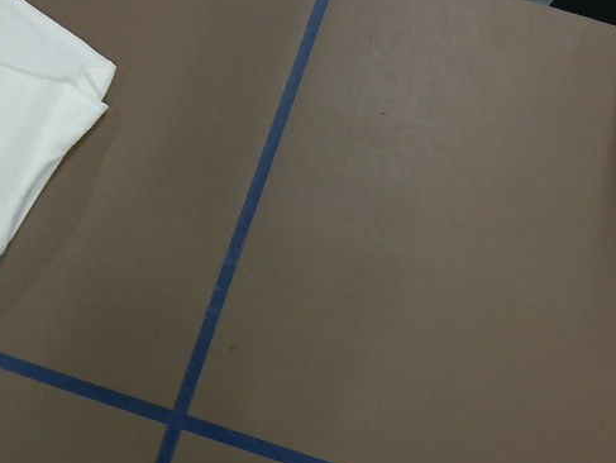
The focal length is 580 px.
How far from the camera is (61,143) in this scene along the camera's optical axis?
41.8 cm

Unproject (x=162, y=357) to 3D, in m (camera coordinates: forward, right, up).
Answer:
(0.408, -0.102, -0.088)

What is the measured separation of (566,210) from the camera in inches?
18.03

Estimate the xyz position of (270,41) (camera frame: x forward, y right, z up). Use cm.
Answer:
(46.7, -3.1, 15.4)

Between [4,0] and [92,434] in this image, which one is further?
[4,0]

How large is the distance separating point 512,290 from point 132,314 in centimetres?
27.8

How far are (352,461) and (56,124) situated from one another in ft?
1.053

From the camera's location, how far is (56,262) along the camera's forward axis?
0.415m

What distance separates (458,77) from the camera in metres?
0.474

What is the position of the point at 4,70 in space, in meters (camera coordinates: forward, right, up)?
(0.441, -0.237, 0.126)

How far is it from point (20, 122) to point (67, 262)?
0.115 metres

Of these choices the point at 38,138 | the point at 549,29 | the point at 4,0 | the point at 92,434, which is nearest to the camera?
the point at 92,434

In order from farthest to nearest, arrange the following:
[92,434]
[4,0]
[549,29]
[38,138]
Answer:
[549,29]
[4,0]
[38,138]
[92,434]

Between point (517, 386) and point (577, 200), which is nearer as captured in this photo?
point (517, 386)

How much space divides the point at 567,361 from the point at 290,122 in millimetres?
268

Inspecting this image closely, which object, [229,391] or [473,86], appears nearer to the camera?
[229,391]

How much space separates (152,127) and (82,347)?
0.560ft

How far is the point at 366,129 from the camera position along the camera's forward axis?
0.458 metres

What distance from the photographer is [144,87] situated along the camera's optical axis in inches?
17.71

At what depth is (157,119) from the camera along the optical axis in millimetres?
445

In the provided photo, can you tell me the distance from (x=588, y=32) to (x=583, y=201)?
147 millimetres

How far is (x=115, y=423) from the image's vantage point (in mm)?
396

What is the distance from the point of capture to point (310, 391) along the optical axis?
413mm
